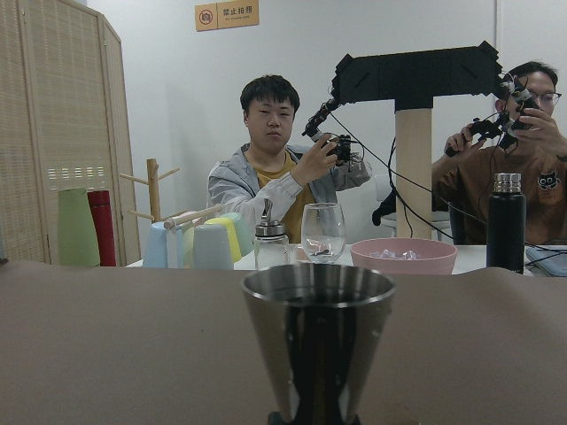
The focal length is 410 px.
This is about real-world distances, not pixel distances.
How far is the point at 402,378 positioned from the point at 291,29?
2.470 m

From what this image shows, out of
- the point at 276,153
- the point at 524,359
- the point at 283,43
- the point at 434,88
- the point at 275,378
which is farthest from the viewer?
the point at 283,43

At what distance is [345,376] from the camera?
12.0 centimetres

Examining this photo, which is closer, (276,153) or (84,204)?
(84,204)

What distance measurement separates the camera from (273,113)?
1.296 m

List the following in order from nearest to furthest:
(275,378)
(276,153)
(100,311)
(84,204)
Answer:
(275,378), (100,311), (84,204), (276,153)

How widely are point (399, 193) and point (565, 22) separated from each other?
1.870 meters

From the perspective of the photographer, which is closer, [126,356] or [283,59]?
[126,356]

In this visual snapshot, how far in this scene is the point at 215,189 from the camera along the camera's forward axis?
138.9 cm

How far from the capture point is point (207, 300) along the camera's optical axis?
20.05 inches

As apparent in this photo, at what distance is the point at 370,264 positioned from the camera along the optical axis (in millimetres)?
721

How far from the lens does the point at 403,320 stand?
1.388ft

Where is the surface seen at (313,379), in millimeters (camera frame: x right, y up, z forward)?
(9, -48, 121)

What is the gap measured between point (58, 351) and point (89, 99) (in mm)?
1587

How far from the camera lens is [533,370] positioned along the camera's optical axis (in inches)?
12.49

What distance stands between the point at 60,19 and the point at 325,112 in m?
1.124

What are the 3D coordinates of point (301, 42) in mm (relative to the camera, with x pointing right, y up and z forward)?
(106, 1026, 2458)

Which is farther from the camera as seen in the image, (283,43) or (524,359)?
(283,43)

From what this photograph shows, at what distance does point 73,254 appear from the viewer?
2.495 ft

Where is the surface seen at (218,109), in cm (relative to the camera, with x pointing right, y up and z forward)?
(-41.0, 66.1, 258.0)

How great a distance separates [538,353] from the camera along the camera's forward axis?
34.3 cm

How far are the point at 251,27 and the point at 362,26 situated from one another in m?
0.664

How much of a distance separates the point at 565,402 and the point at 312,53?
2.440 m
